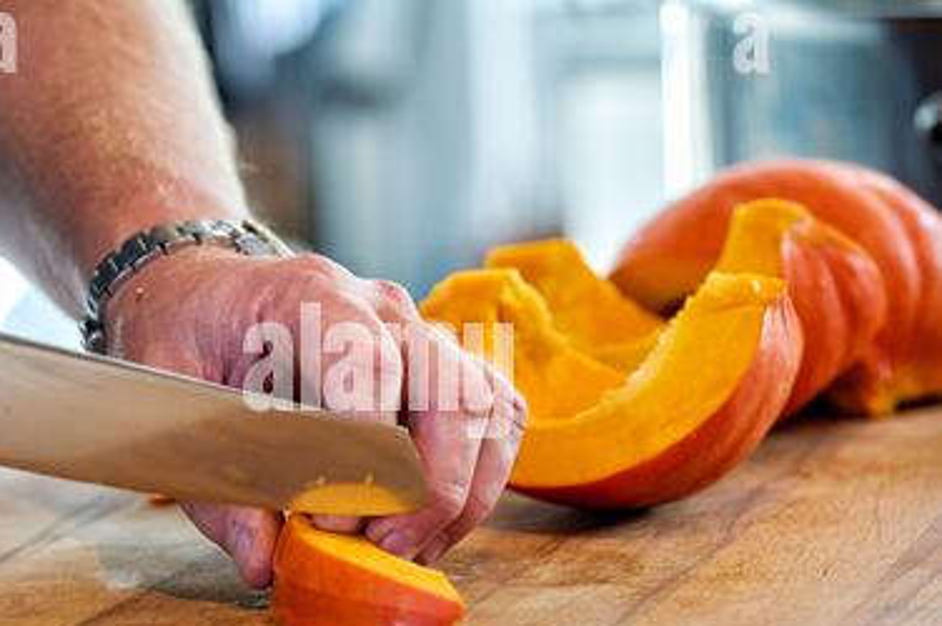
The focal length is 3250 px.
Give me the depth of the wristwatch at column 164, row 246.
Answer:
1.093 m
